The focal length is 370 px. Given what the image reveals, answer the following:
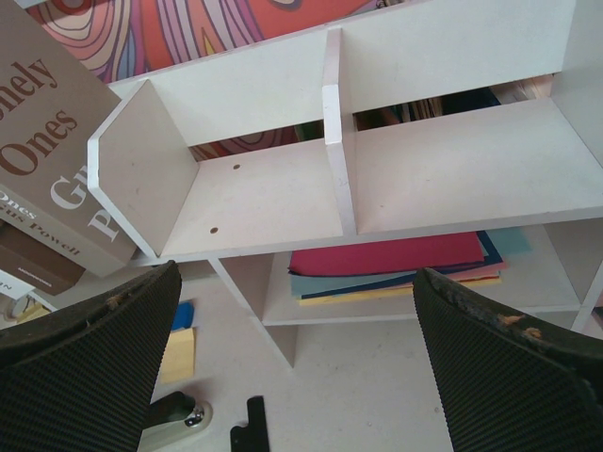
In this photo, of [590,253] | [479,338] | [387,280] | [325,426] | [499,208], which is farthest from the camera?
[325,426]

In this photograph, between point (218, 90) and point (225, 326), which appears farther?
point (225, 326)

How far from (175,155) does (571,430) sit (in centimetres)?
38.9

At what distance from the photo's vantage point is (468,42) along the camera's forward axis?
1.011 feet

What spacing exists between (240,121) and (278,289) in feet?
0.638

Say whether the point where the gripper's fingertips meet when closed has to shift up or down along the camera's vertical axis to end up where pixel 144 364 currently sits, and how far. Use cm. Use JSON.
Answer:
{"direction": "down", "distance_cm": 2.5}

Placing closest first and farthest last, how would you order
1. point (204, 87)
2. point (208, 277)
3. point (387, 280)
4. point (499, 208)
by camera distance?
point (499, 208)
point (204, 87)
point (387, 280)
point (208, 277)

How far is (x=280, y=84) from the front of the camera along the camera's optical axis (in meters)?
0.350

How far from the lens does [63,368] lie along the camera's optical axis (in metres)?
0.077

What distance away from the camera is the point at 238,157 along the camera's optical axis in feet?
1.390

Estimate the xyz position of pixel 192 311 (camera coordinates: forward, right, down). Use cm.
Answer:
(61.5, -17.8, 13.4)

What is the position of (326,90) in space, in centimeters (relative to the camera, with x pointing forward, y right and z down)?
(24.0, 1.7, -9.0)

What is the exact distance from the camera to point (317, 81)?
34.3 centimetres

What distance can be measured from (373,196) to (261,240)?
4.07 inches

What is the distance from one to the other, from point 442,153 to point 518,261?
0.492ft

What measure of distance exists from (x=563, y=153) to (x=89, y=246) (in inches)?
15.48

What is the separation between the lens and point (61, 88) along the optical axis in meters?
0.328

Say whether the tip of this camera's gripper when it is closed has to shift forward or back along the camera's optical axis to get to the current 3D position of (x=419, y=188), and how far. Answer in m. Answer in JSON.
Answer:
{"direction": "forward", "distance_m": 0.162}

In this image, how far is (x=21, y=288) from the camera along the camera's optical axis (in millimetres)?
340

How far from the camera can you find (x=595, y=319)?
0.441 metres

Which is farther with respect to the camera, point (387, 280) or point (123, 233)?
point (387, 280)

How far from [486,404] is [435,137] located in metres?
0.300

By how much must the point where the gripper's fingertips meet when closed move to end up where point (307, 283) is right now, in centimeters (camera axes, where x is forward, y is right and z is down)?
(26.7, 0.9, 4.3)

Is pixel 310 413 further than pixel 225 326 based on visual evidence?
No

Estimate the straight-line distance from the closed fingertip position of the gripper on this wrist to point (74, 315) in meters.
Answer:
0.080

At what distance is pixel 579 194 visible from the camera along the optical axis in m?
0.264

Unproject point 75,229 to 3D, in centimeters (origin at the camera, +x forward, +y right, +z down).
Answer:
(29.9, -18.1, -0.1)
